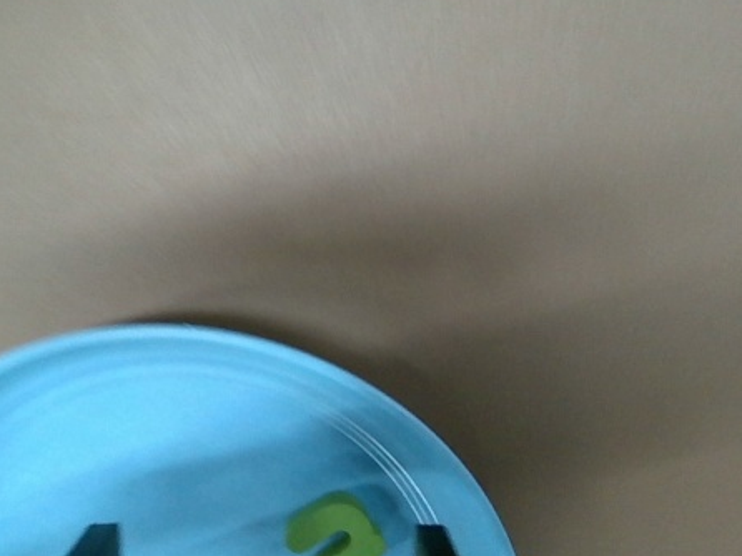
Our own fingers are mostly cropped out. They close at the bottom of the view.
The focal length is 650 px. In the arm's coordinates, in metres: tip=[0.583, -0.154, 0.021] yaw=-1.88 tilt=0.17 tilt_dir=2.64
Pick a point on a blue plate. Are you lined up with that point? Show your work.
Blue plate: at (22, 431)
Spot straight below the gripper: (274, 503)
Gap right in the image ≈ -0.070 m
Gap up in the image ≈ 0.024 m
Image right, in the arm's axes = (cos(yaw), sin(yaw)) = (cos(-1.88), sin(-1.88)) = (-0.304, -0.953)
Image up, in the arm's axes = (-sin(yaw), cos(yaw)) = (0.953, -0.304)
Move = gap right × image right + gap up × image up = -0.070 × (-0.304, -0.953) + 0.024 × (0.953, -0.304) = (0.044, 0.059) m
Goal = tip + move = (0.583, -0.154) + (0.044, 0.059) = (0.627, -0.095) m
Distance to move = √(0.044² + 0.059²) = 0.074 m
Lined up (within 0.02 m)? 0.074 ≥ 0.02, so no
